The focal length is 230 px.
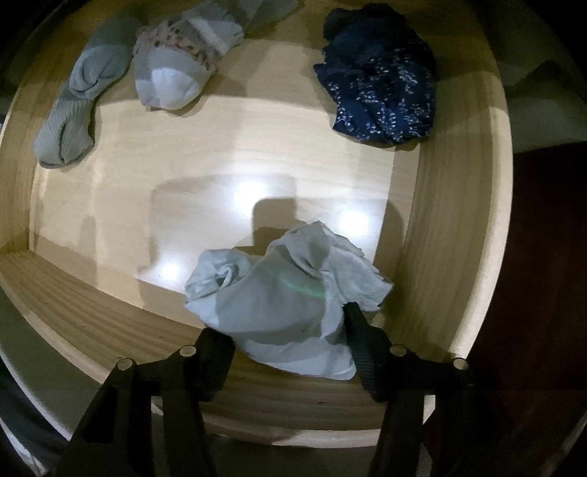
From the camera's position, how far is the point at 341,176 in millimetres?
292

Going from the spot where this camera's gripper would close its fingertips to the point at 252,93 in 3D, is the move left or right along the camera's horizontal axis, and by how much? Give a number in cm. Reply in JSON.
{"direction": "left", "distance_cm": 6.1}

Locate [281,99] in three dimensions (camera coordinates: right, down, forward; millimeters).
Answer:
(-17, -215, 277)

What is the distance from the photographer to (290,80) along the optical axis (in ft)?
0.911

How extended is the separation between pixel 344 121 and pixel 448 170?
148mm

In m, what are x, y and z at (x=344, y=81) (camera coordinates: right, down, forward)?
(0.068, -0.219, 0.233)

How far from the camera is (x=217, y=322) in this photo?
89 millimetres

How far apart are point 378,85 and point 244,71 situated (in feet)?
0.688

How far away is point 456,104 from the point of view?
0.601ft

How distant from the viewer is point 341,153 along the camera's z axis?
0.288 metres

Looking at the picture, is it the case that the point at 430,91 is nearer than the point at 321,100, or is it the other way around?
the point at 430,91

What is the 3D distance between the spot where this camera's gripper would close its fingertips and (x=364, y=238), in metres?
0.205

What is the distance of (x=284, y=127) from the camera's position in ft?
0.925

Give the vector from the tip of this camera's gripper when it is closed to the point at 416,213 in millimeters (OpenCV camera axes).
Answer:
(171, -84, 149)

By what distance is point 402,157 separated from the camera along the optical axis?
0.290 meters

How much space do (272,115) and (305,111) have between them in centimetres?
4.8

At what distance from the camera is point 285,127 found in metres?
0.282

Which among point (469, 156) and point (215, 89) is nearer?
point (469, 156)

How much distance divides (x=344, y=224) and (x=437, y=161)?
0.156 m

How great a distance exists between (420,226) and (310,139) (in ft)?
0.618

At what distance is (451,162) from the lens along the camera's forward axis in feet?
0.666

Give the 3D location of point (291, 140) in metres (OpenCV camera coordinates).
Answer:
(-0.002, -0.147, 0.285)

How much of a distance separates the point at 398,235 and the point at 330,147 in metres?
0.159
